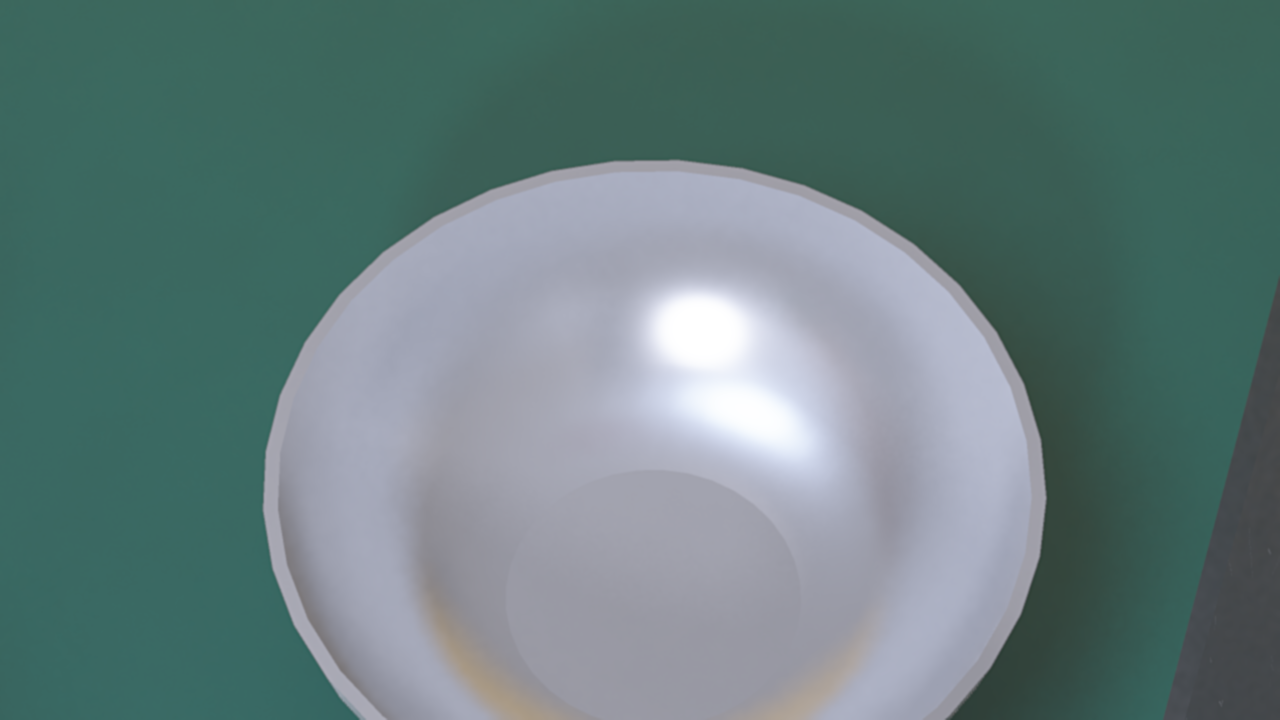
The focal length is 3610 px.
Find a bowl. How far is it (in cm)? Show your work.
Location: (654, 462)
Edges: (269, 440), (1040, 440)
Apparent span = 1040 − 269 = 771 px
Real span ≈ 16.4 cm
Distance = focal length × real span / apparent span = 3610 × 16.4 / 771 = 76.8 cm
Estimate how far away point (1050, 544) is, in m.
0.818
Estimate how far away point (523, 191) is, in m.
0.803
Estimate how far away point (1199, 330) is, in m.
0.850
